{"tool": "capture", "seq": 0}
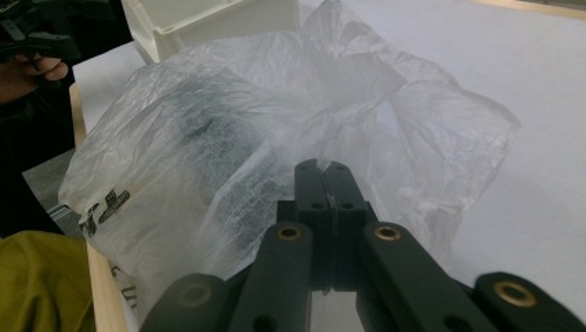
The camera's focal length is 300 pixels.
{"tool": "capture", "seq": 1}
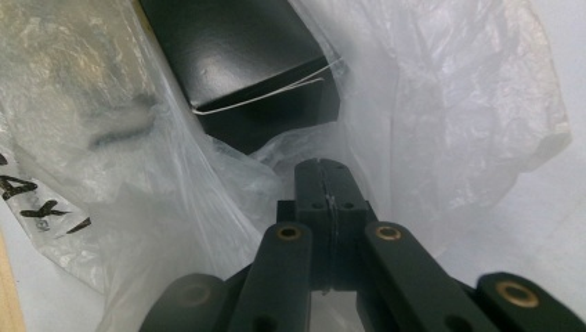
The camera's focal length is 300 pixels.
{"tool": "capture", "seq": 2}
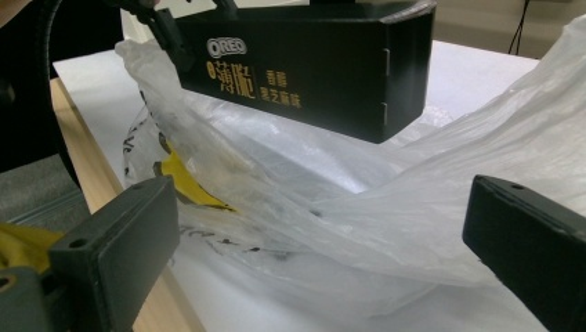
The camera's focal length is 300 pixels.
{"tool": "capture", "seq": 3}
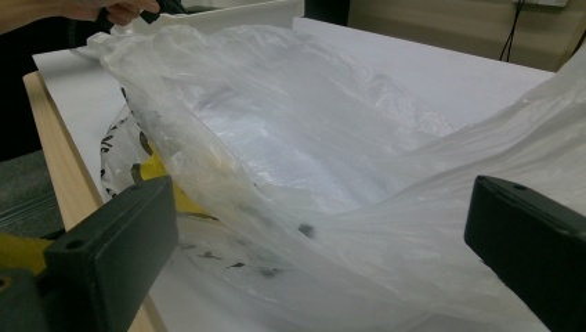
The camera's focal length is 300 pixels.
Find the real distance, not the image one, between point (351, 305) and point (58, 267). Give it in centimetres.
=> I get 13.4 cm.
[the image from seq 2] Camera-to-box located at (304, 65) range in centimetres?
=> 15.7 cm.
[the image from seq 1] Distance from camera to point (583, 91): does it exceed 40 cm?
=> No
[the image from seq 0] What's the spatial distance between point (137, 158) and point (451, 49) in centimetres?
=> They're about 33.4 cm apart.
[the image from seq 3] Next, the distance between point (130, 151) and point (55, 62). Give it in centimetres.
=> I'd say 38.4 cm.
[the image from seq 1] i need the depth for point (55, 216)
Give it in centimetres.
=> Maybe 11.3 cm.
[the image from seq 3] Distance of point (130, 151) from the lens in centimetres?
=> Estimated at 22.1 cm.
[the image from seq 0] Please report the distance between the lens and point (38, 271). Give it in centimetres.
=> Depth: 29.3 cm.
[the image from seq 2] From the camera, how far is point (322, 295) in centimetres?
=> 16.3 cm or so.
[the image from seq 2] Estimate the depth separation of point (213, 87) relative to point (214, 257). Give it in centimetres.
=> By about 2.9 cm.
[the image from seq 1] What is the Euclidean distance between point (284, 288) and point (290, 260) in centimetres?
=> Close to 0.8 cm.
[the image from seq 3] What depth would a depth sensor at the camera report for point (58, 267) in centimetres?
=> Close to 5.2 cm.
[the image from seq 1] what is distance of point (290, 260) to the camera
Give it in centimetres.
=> 6.3 cm from the camera.
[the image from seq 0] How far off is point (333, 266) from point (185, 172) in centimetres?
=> Somewhere around 9.3 cm.
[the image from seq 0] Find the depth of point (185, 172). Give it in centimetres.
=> I'd say 14.7 cm.
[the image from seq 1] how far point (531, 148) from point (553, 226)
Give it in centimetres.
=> About 3.7 cm, straight-line.
